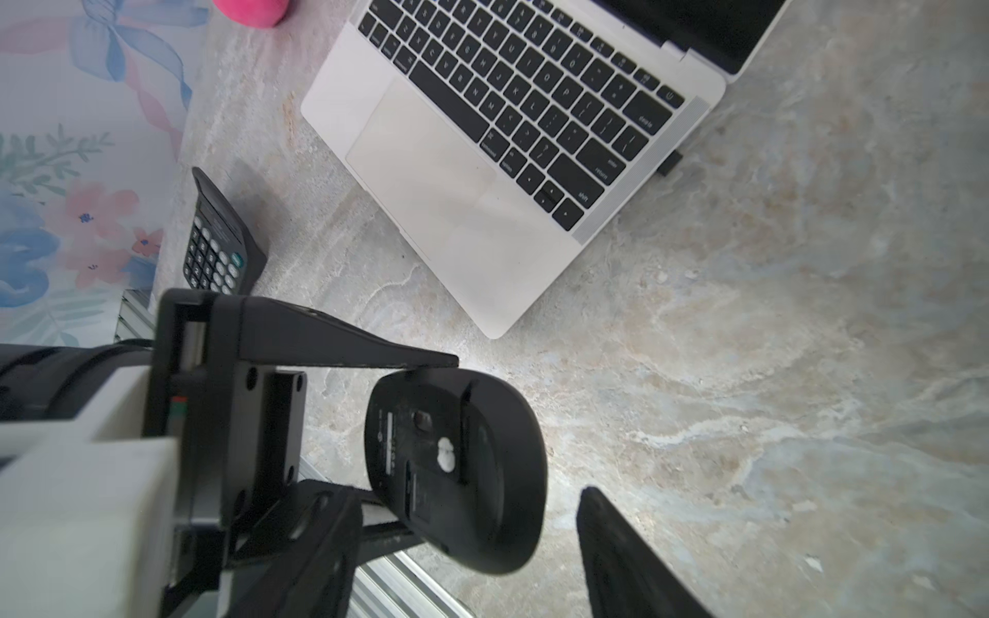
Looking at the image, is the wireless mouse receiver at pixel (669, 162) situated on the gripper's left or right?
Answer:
Right
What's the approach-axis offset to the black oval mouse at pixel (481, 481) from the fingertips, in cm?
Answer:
About 0.8 cm
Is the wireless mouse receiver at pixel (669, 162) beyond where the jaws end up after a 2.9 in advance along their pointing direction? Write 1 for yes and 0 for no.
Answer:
1
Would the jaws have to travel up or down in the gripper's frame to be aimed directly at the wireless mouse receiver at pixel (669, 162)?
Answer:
Up
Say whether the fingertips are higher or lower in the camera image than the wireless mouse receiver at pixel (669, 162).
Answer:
Lower
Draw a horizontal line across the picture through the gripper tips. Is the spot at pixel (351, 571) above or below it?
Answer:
Below
